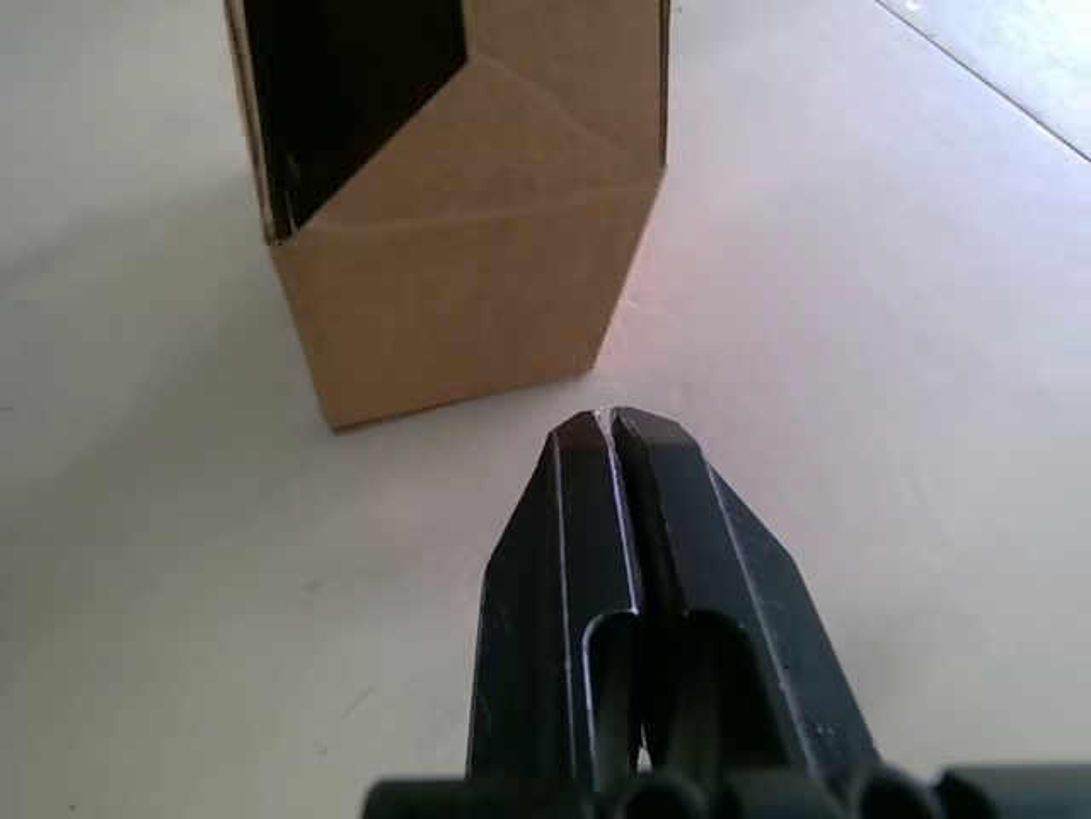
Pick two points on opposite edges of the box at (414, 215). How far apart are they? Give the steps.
Physical size ≈ 6.3 cm
Endpoints: (261, 215), (648, 215)
Size in pixels = 648 − 261 = 387 px
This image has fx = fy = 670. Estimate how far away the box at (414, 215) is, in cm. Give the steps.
Depth = focal length × physical size / size in pixels = 670 × 6.3 / 387 = 10.9 cm
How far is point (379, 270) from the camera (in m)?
0.11
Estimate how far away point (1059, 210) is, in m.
0.18
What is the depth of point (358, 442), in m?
0.15
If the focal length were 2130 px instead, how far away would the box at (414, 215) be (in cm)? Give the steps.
Depth = focal length × physical size / size in pixels = 2130 × 6.3 / 387 = 34.7 cm
